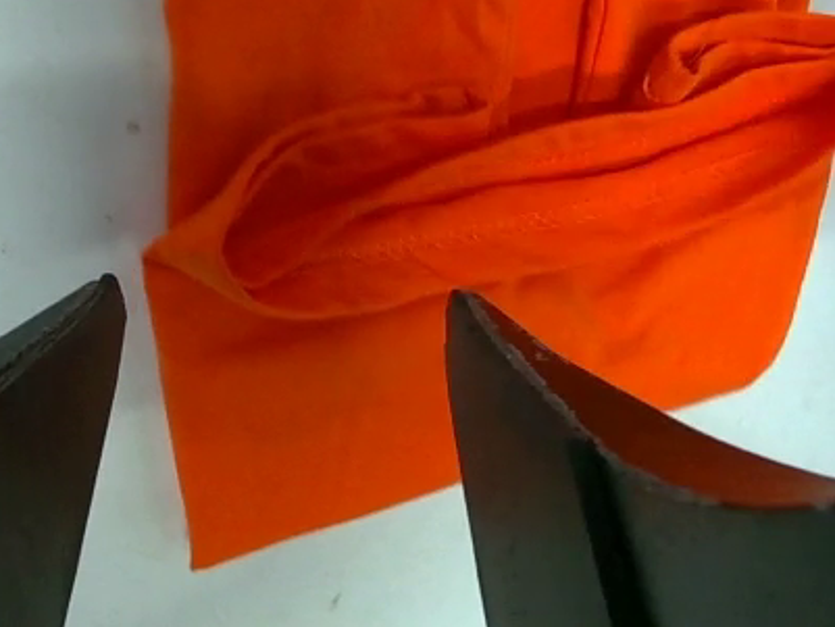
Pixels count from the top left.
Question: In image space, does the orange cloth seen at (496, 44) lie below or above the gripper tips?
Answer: above

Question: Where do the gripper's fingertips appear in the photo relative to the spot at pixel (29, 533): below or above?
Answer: above

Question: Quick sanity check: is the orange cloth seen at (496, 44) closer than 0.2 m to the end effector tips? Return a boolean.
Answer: true

